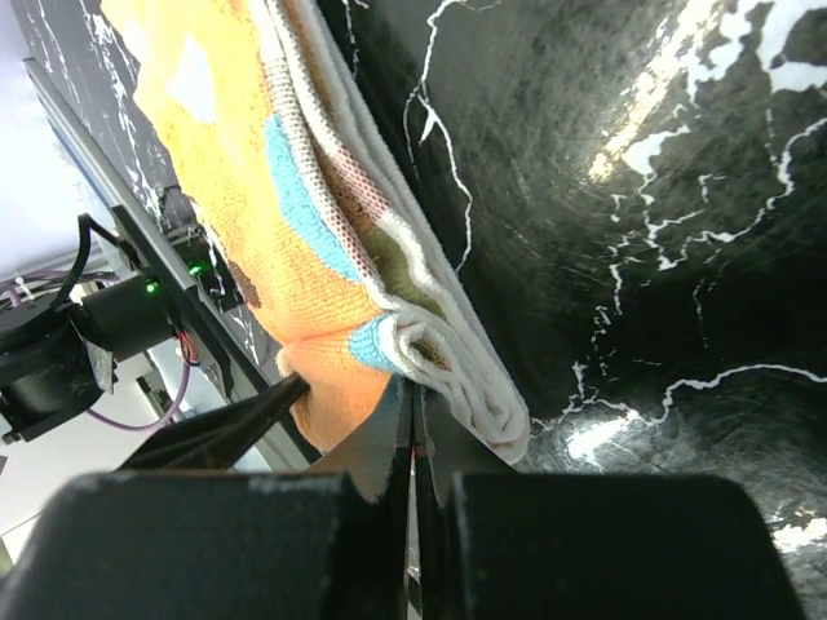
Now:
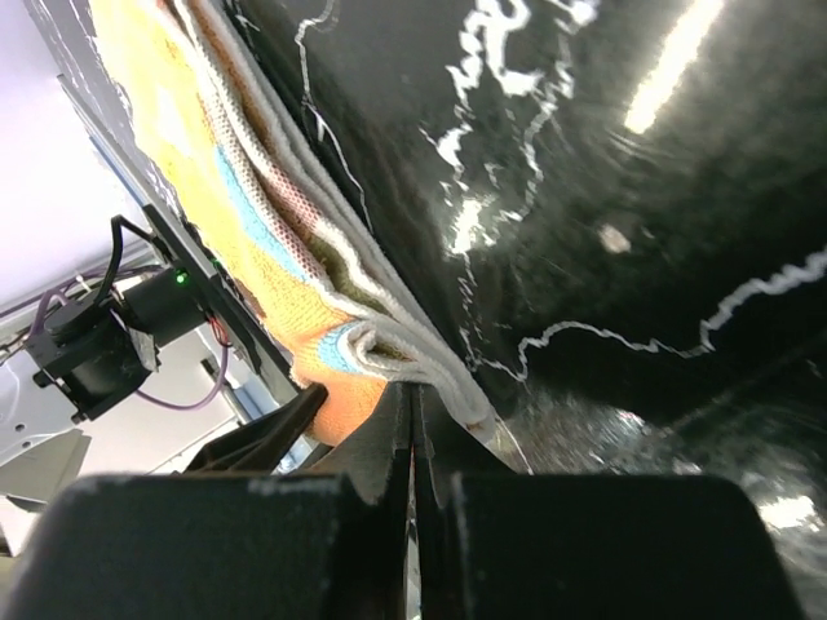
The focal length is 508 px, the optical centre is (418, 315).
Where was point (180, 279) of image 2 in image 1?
[150, 288]
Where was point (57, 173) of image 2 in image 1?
[9, 163]
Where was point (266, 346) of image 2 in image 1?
[244, 366]
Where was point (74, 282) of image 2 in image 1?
[13, 283]
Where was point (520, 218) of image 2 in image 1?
[731, 240]
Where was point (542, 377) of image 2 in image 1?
[689, 424]
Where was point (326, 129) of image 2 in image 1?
[437, 126]
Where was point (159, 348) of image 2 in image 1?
[118, 363]
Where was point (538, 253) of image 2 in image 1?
[745, 282]
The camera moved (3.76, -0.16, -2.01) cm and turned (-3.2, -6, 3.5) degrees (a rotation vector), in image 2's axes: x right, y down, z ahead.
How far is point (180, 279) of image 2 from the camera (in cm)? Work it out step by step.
In image 1: (150, 288)
Lens distortion: small
Corrected for the turn = (150, 288) rotated by (3.2, 6, -3.5) degrees = (212, 276)
Disparity in x = 212 - 180 = 32 px
Pixels from centre = 212 - 418 = -206 px
Depth = (focal length * move right - pixels from centre * move ahead) / disparity = (508 * 3.76 - (-206) * (-2.01)) / 32 = (1910.08 - 414.06) / 32 = 1496.02 / 32 = 46.8 cm
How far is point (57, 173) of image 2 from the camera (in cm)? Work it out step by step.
In image 1: (9, 163)
Lens distortion: small
Corrected for the turn = (9, 163) rotated by (3.2, 6, -3.5) degrees = (76, 167)
Disparity in x = 76 - 57 = 19 px
Pixels from centre = 76 - 418 = -342 px
Depth = (focal length * move right - pixels from centre * move ahead) / disparity = (508 * 3.76 - (-342) * (-2.01)) / 19 = (1910.08 - 687.42) / 19 = 1222.66 / 19 = 64.4 cm
